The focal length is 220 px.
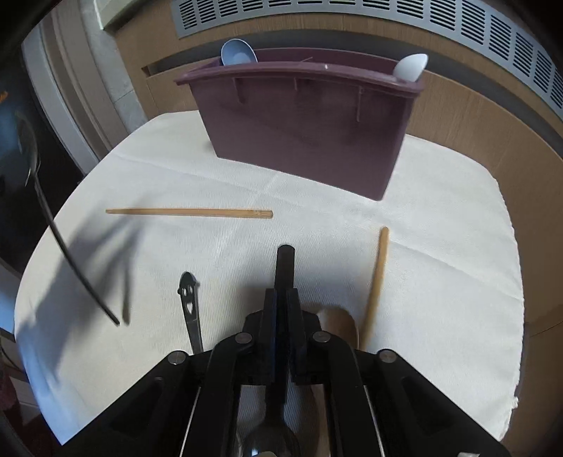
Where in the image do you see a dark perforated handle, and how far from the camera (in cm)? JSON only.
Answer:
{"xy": [189, 302], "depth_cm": 13.1}

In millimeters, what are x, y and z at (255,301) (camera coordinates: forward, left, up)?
(129, 15, -38)

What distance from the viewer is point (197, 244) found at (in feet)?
0.511

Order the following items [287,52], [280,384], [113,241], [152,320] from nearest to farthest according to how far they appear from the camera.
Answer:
[280,384]
[152,320]
[287,52]
[113,241]

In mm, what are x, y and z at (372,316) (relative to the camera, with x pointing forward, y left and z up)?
(115, -55, -47)

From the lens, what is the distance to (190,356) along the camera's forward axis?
0.071 meters

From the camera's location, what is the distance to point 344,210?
160 mm

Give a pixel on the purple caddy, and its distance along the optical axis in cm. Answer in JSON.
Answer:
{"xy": [306, 122], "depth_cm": 13.1}

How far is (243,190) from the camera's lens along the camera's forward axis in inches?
7.18

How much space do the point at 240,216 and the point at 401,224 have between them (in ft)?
0.411

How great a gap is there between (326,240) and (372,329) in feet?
0.222

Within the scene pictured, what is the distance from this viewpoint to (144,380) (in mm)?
50

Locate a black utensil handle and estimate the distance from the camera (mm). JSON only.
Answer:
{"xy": [284, 267], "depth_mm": 136}

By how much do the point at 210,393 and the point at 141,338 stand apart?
106 millimetres

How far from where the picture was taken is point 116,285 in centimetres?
14.2

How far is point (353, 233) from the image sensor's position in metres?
0.148

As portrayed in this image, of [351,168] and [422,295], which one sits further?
[351,168]

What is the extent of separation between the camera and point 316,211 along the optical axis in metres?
0.162

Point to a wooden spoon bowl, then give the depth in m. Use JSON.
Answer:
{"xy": [340, 322], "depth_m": 0.116}

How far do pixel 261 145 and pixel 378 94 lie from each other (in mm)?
107

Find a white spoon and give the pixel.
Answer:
(409, 66)

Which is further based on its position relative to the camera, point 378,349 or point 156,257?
point 156,257

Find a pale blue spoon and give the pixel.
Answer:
[239,52]
